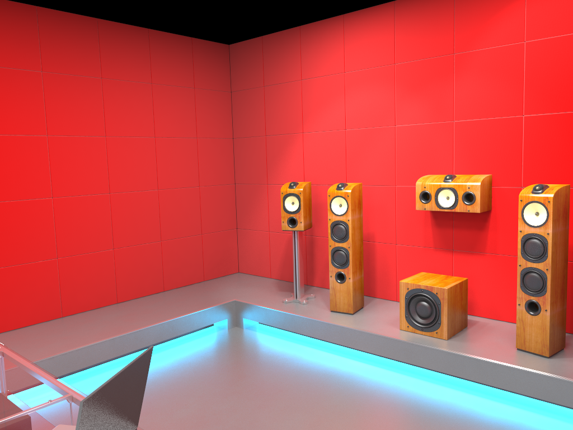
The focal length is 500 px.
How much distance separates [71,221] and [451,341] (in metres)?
3.12

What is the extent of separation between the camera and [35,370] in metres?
1.98

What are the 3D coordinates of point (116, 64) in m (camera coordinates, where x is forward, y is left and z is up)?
(4.39, 1.50, 1.33)

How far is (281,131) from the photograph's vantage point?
497 centimetres

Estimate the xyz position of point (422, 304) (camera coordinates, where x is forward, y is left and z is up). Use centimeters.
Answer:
(345, -95, -62)

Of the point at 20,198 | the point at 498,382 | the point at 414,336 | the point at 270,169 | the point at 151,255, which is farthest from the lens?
the point at 270,169

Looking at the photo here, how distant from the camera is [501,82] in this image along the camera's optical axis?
3534 mm

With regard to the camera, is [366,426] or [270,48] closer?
[366,426]

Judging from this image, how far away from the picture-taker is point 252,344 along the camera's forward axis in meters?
4.09

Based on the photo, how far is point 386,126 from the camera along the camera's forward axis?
4.18 m

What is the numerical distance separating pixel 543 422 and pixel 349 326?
1.38 metres

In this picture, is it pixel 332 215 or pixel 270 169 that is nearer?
pixel 332 215

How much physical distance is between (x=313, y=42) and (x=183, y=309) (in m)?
2.68

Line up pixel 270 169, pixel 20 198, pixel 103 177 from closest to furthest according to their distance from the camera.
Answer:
pixel 20 198, pixel 103 177, pixel 270 169

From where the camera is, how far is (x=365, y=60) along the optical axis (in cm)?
425

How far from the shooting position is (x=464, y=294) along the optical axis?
139 inches

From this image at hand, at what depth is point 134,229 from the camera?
15.1 ft

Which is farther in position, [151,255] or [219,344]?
[151,255]

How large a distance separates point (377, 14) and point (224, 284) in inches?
115

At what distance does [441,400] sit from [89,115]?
3501 millimetres

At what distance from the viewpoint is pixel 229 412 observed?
9.76 feet

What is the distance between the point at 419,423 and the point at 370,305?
1.48m

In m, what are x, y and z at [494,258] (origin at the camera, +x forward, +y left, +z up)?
(3.69, -1.55, -0.33)
